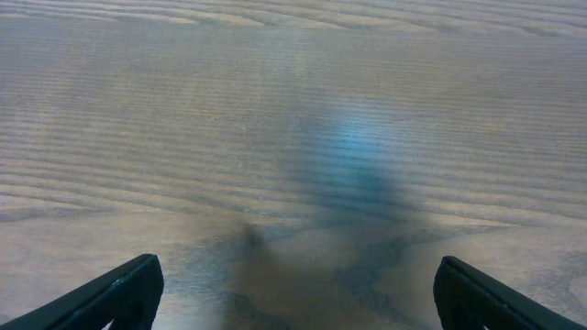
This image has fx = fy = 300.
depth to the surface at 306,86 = 0.237 m.
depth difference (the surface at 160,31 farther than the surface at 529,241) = 0.087 m.
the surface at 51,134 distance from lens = 0.216 m.
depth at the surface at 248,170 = 0.203 m.
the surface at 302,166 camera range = 0.204 m.
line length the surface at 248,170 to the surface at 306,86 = 0.085 m.
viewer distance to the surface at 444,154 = 0.209 m.
